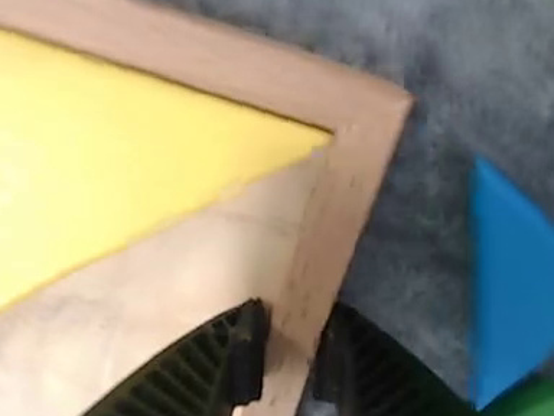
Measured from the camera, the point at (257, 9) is 10.5 cm away.
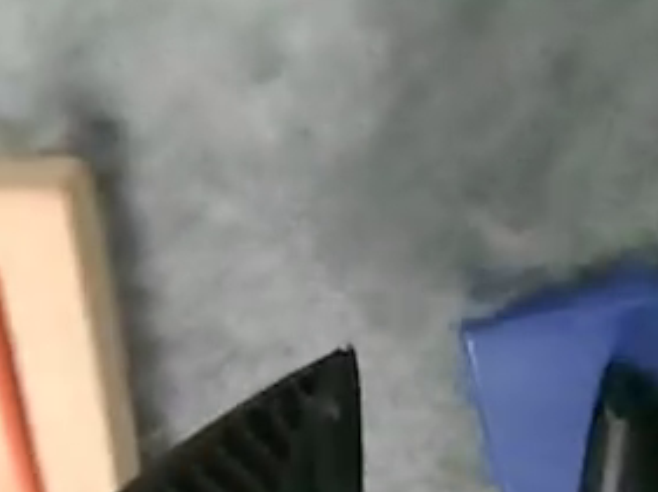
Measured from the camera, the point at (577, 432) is 12.1 cm away.
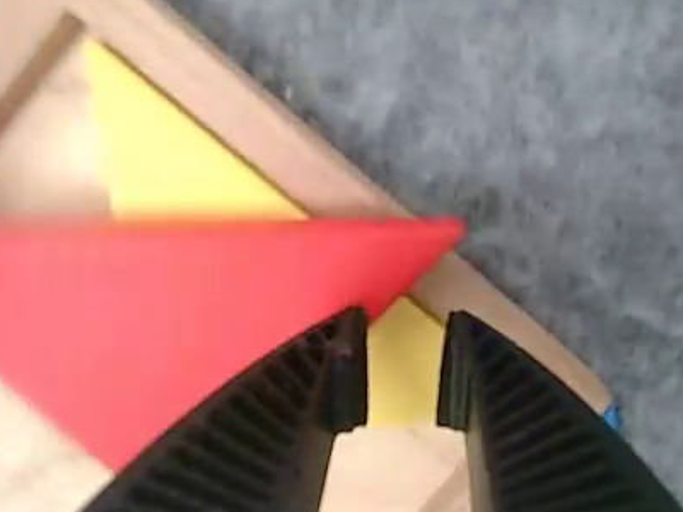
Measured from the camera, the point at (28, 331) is 13.7 cm away.
